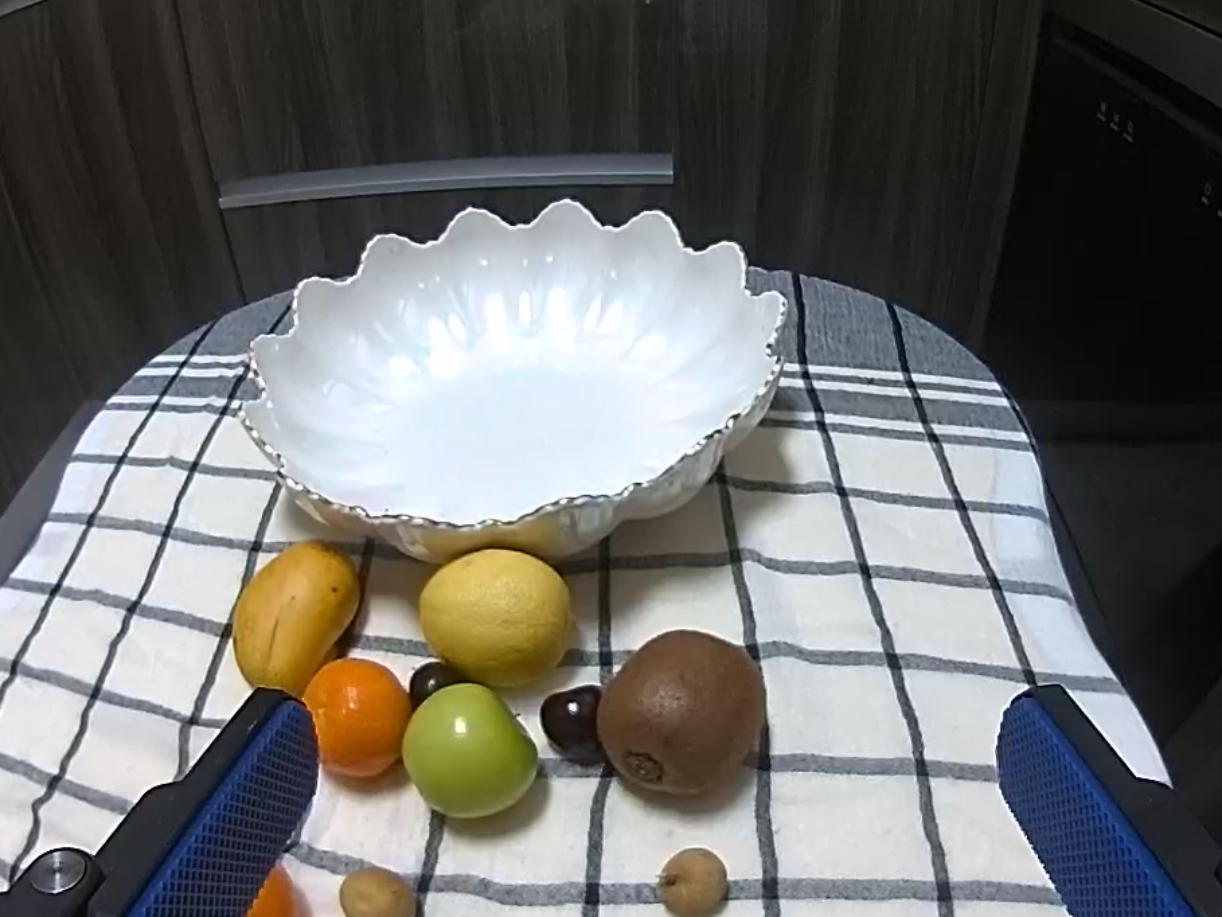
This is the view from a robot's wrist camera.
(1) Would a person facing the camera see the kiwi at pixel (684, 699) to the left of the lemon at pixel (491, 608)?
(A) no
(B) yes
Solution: (B) yes
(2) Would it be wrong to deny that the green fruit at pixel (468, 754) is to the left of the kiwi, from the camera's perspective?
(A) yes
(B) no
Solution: (A) yes
